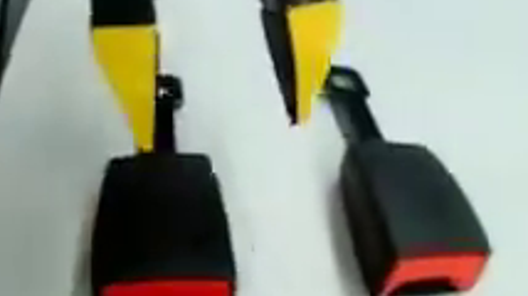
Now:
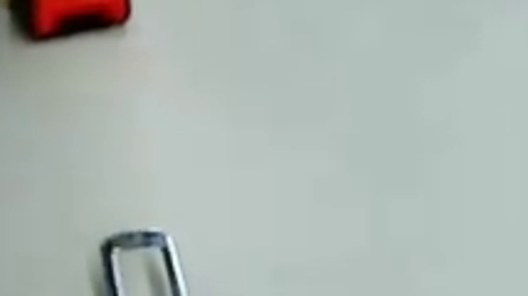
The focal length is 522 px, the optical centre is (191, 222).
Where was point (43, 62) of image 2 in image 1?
out of view
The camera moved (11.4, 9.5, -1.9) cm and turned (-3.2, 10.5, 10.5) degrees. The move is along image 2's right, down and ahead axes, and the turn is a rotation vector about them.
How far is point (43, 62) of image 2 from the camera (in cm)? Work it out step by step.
Match in image 1: out of view, so can't triangulate
Depth by eye ≈ 22.3 cm
